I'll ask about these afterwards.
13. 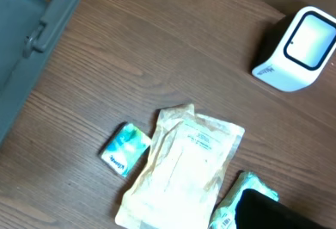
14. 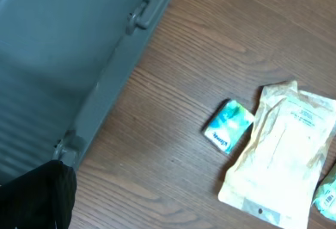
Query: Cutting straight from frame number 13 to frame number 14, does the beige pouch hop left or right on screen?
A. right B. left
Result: A
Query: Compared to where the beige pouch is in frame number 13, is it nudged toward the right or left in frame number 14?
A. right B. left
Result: A
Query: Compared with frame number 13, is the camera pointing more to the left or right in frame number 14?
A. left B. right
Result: A
